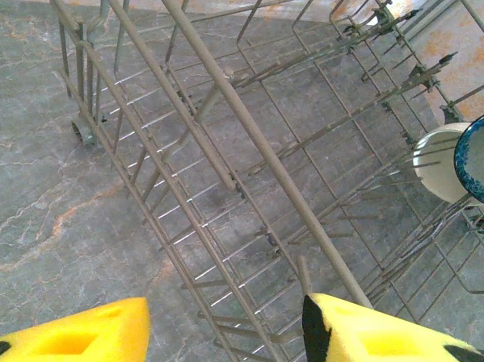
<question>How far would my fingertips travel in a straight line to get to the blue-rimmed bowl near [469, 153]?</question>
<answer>Approximately 0.388 m.</answer>
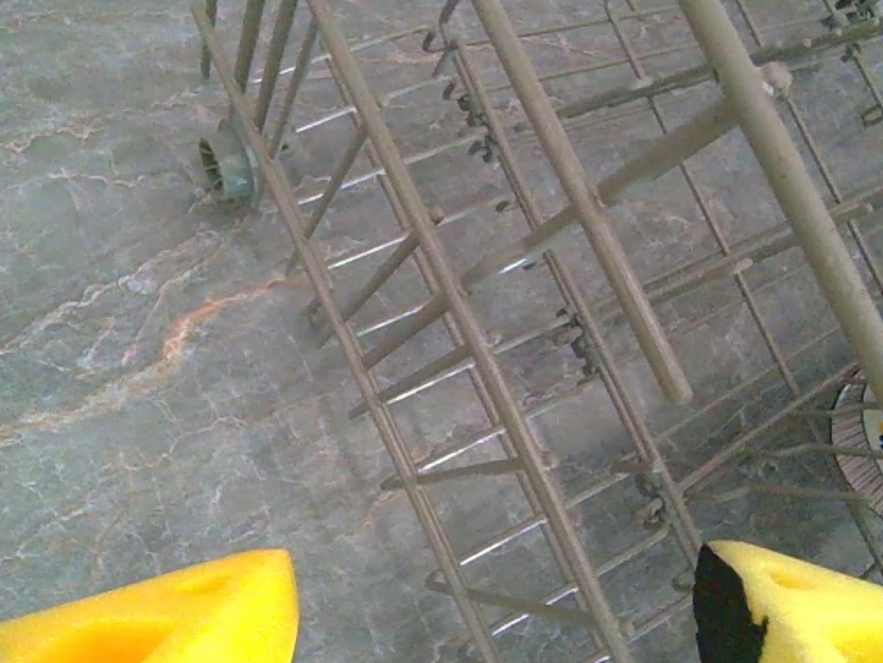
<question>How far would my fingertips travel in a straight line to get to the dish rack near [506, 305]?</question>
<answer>Approximately 0.258 m.</answer>
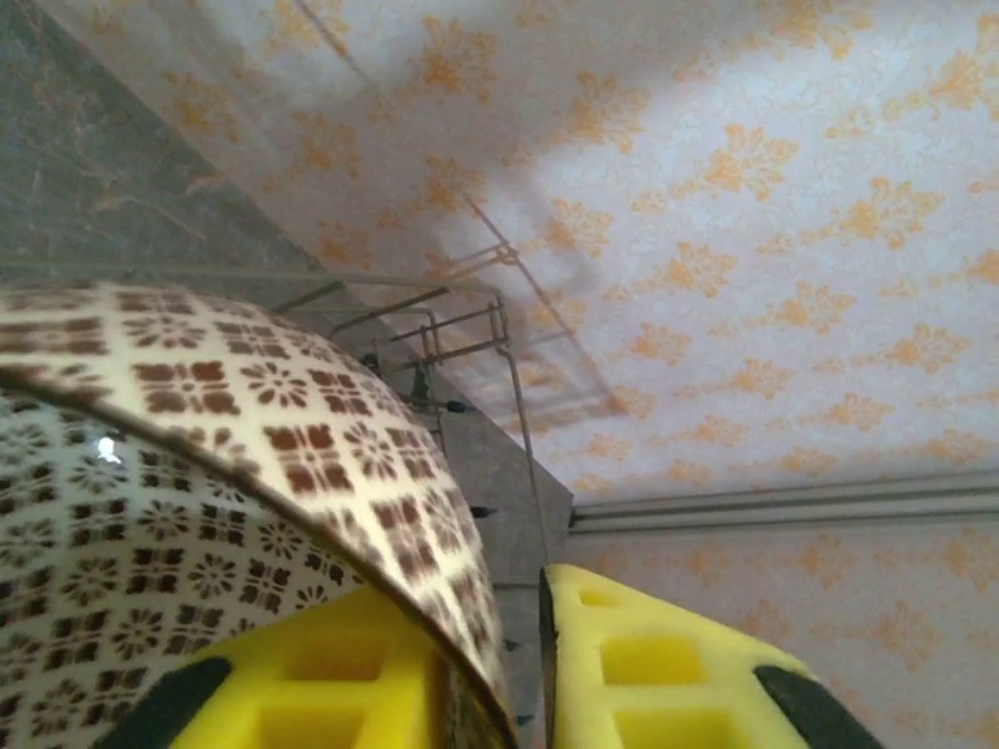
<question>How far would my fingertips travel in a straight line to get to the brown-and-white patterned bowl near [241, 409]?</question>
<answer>Approximately 0.052 m.</answer>
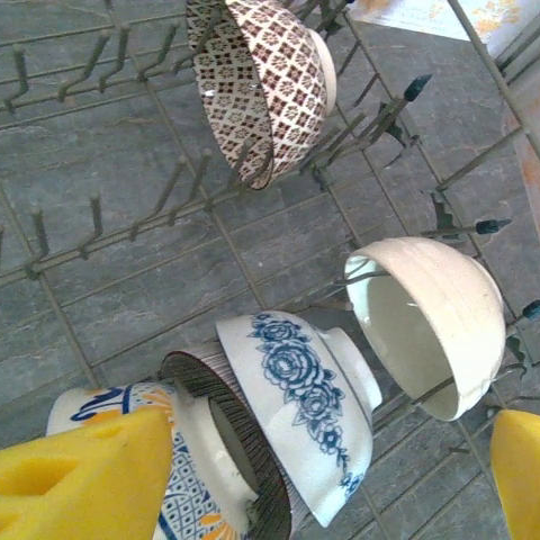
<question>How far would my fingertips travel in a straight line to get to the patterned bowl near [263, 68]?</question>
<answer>Approximately 0.179 m.</answer>
